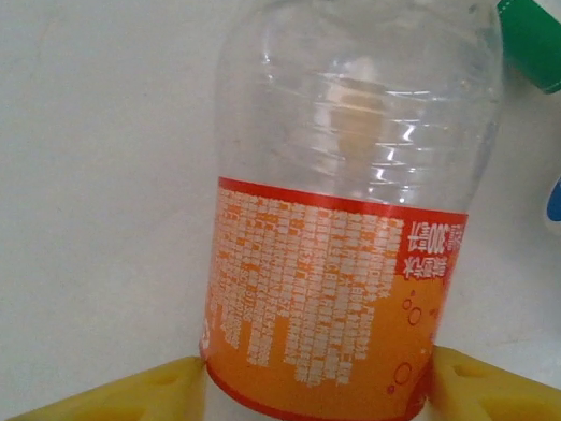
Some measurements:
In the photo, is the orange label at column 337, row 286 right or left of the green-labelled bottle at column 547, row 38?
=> Left.
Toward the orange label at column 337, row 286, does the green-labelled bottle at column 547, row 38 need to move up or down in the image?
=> Down.
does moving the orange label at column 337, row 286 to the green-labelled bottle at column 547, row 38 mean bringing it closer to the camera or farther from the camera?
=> Farther.
